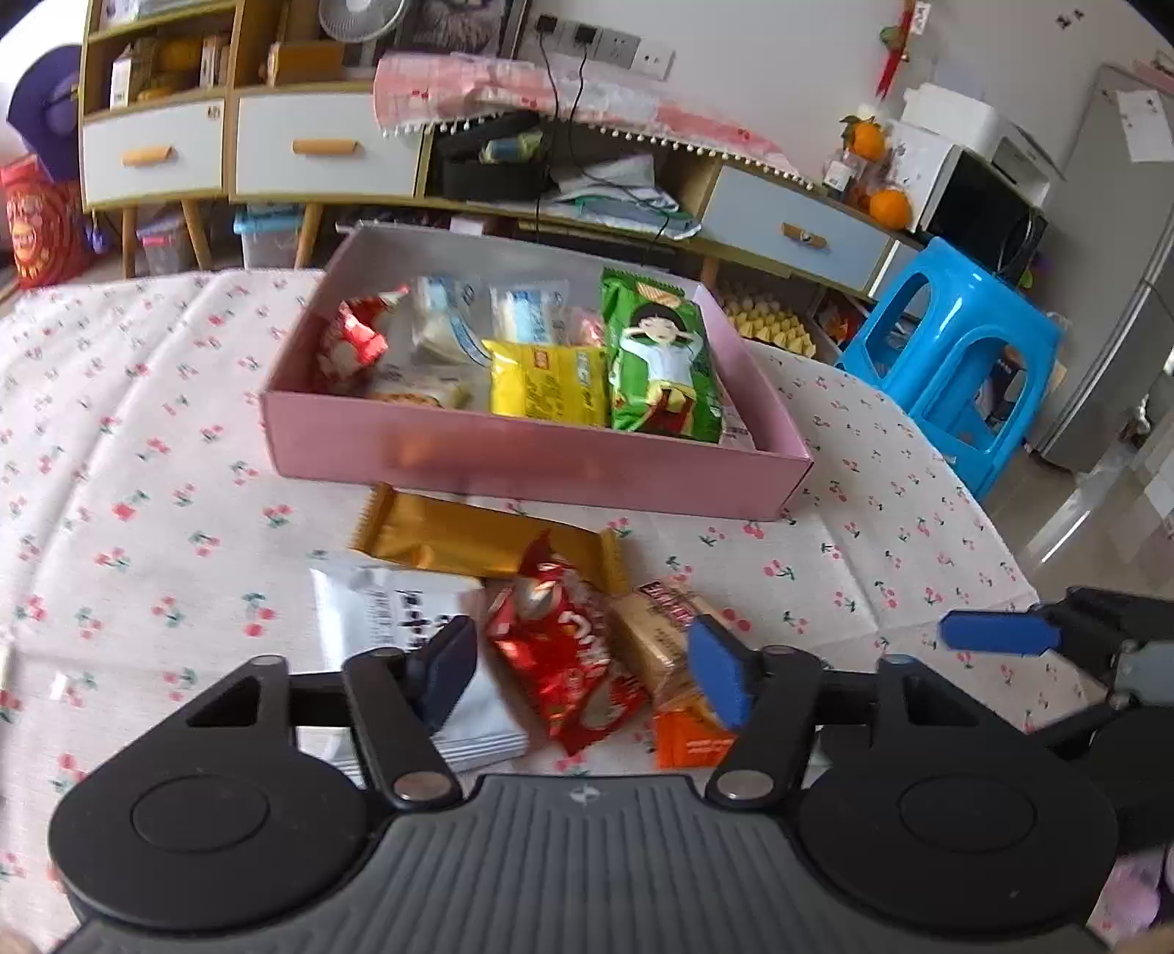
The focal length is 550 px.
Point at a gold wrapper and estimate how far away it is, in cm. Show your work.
Location: (478, 536)
Edge pixels: (360, 519), (627, 573)
Apparent span = √((627 - 360)² + (573 - 519)²) = 272 px
Real span ≈ 10.8 cm
Distance = focal length · real span / apparent span = 550 · 10.8 / 272 = 21.8 cm
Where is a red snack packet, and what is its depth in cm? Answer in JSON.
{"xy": [569, 654], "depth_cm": 16.8}
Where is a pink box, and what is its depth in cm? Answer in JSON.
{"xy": [529, 454], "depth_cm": 22.0}
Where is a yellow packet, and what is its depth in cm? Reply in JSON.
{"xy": [547, 381], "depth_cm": 24.8}
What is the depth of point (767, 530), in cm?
27.2
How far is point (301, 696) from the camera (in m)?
0.08
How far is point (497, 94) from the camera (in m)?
0.73
